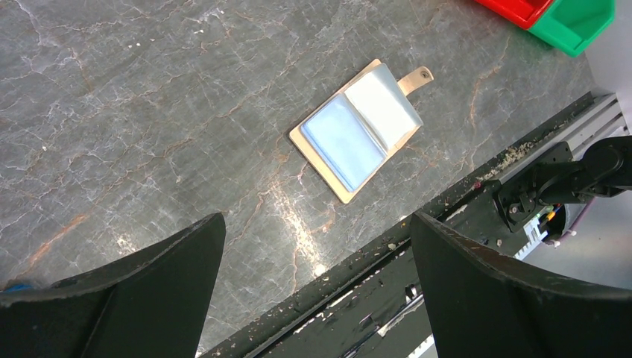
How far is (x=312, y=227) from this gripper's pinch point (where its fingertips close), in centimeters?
21.3

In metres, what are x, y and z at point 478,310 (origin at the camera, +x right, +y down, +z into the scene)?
(0.042, 0.035, 0.086)

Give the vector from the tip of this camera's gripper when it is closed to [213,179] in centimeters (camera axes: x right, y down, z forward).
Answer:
(-10.5, -1.9, 17.1)

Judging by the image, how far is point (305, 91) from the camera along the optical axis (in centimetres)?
36.5

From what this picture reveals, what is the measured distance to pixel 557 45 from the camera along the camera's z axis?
0.52 metres

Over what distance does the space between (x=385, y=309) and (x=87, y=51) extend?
0.41 meters

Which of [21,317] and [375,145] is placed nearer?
[21,317]

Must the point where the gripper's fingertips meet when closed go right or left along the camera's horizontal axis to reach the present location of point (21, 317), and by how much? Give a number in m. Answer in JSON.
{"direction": "left", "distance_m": 0.043}

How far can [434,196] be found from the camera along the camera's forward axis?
0.43m

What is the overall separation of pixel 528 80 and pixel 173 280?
0.61m

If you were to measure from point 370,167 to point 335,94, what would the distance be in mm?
95

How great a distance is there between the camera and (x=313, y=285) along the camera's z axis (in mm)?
358

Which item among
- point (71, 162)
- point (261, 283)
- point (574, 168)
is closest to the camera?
point (71, 162)

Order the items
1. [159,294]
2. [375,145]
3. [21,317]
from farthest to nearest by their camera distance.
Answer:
[375,145] > [159,294] > [21,317]

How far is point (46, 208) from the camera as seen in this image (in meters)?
0.27

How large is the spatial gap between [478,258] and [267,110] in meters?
0.29

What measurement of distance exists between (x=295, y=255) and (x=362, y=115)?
0.580 ft

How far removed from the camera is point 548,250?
20.40 inches

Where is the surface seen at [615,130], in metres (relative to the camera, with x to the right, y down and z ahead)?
(0.571, -0.097, 0.622)

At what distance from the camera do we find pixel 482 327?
0.274ft

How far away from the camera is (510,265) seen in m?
0.09

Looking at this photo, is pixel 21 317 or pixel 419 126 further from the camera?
pixel 419 126

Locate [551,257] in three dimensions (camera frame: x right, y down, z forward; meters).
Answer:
(0.375, 0.125, 0.521)

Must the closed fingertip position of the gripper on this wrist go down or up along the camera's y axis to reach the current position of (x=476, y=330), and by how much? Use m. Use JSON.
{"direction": "down", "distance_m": 0.022}

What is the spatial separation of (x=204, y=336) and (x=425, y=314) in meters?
0.27

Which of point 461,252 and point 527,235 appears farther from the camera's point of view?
point 527,235

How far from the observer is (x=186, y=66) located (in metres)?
0.32
